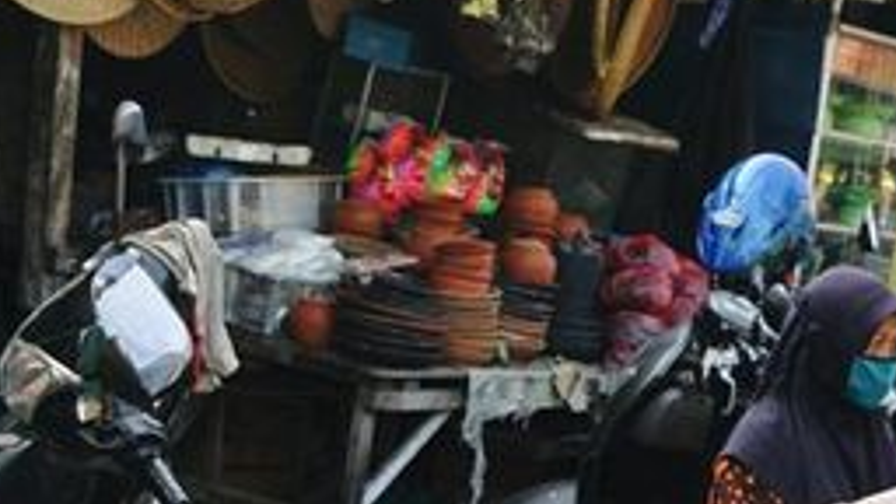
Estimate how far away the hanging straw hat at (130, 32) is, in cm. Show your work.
Edge pixels: (102, 53), (180, 17)
Physical size ~ 31.2 cm
Size in pixels = sqrt((180 - 102)**2 + (53 - 17)**2) = 86 px
Focal length ~ 1930 px
Depth = focal length * physical size / size in pixels = 1930 * 31.2 / 86 = 700.2 cm
